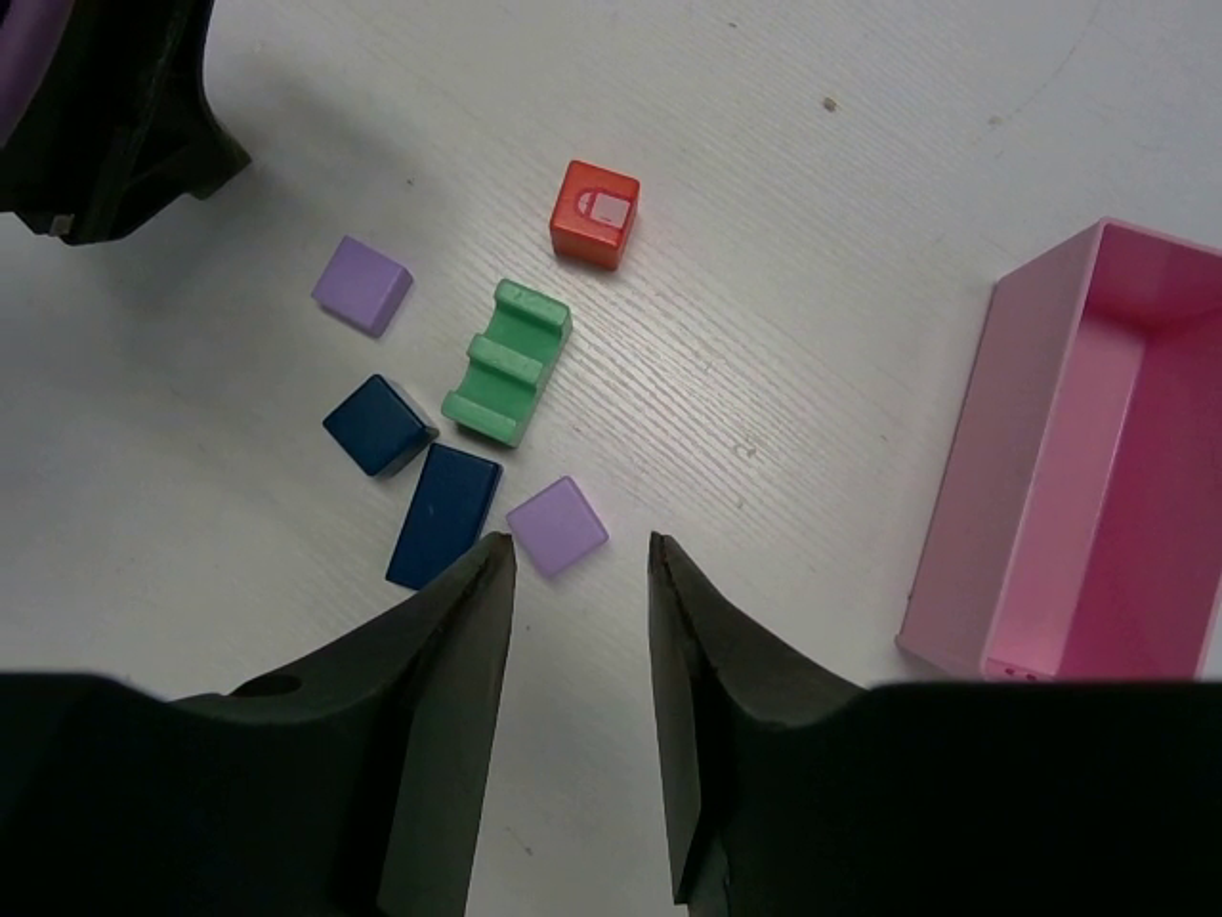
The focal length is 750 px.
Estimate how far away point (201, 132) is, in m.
0.269
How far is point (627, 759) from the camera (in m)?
0.315
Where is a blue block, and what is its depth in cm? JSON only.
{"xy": [379, 428], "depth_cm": 29.0}
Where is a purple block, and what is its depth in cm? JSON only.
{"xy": [558, 526], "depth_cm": 28.9}
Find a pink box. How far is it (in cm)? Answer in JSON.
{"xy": [1072, 562], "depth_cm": 32.0}
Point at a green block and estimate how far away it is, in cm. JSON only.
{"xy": [516, 354], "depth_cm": 29.2}
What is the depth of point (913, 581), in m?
0.319
